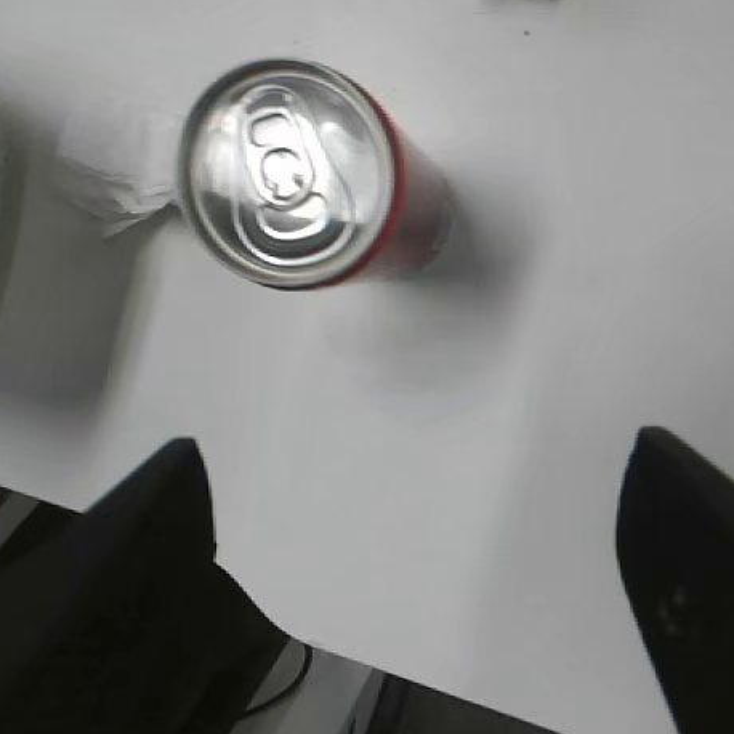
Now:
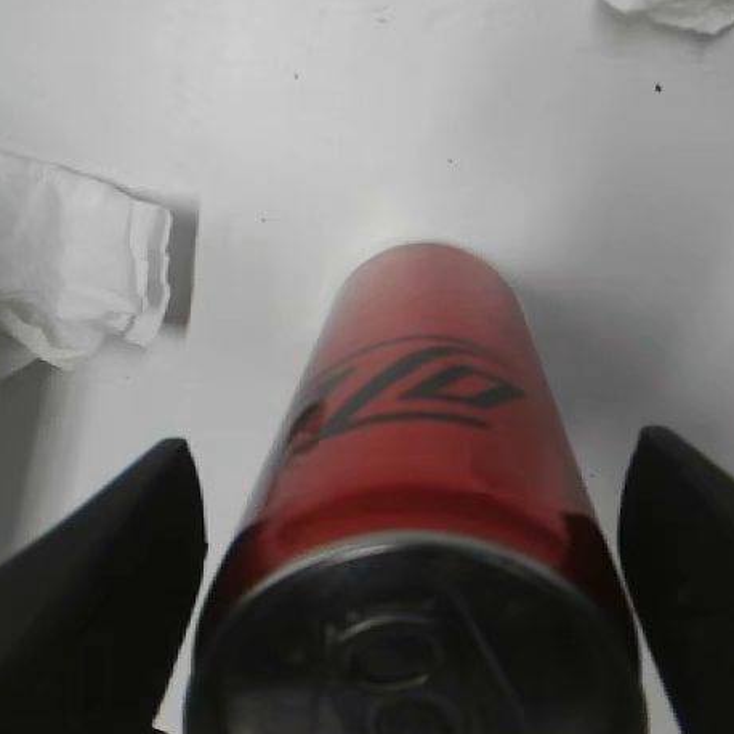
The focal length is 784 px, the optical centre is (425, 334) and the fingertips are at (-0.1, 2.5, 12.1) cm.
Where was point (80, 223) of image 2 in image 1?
[160, 139]
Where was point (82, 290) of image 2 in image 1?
[159, 174]
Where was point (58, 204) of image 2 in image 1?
[147, 130]
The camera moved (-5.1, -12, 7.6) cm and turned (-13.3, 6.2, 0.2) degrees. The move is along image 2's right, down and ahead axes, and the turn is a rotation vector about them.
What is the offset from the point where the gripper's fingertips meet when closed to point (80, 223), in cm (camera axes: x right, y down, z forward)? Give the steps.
Same point in image 1: (160, 139)
Lens distortion: small
Without the rotation = (160, 139) rotated by (13.3, -6.2, -0.2) degrees = (29, -84)
Parallax in y = -84 − 223 = -307 px
Pixels from centre = -84 − 334 = -418 px
Depth = (focal length × move down − pixels from centre × move ahead) ÷ parallax = (784 × (-12) − (-418) × 7.6) ÷ (-307) = (-9408 − (-3176.8)) ÷ (-307) = -6231.2 ÷ (-307) = 20.3 cm
Right of the camera = (x − centre x) × depth ÷ focal length = (80 − 425) × 20.3 ÷ 784 = -8.9 cm
Down from the camera = (y − centre y) × depth ÷ focal length = (223 − 334) × 20.3 ÷ 784 = -2.9 cm
From the fingertips = (right, down, depth) − fingertips = (-8.9, -2.9, 20.3) − (-0.1, 2.5, 12.1) = (-8.8, -5.4, 8.2) cm
Would closing now pinch that exact spot? no
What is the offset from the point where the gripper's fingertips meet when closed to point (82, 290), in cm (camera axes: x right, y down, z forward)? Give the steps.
Same point in image 1: (159, 174)
Lens distortion: small
Without the rotation = (159, 174) rotated by (13.3, -6.2, -0.2) degrees = (32, -41)
Parallax in y = -41 − 290 = -331 px
Pixels from centre = -41 − 334 = -375 px
Depth = (focal length × move down − pixels from centre × move ahead) ÷ parallax = (784 × (-12) − (-375) × 7.6) ÷ (-331) = (-9408 − (-2850)) ÷ (-331) = -6558 ÷ (-331) = 19.8 cm
Right of the camera = (x − centre x) × depth ÷ focal length = (82 − 425) × 19.8 ÷ 784 = -8.7 cm
Down from the camera = (y − centre y) × depth ÷ focal length = (290 − 334) × 19.8 ÷ 784 = -1.1 cm
From the fingertips = (right, down, depth) − fingertips = (-8.7, -1.1, 19.8) − (-0.1, 2.5, 12.1) = (-8.6, -3.6, 7.7) cm
Would closing now pinch that exact spot? no
